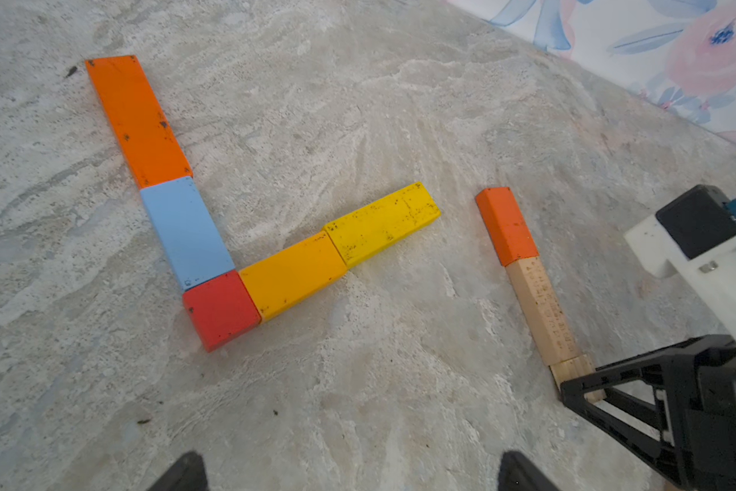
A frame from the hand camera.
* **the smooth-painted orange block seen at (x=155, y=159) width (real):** 2.9 cm
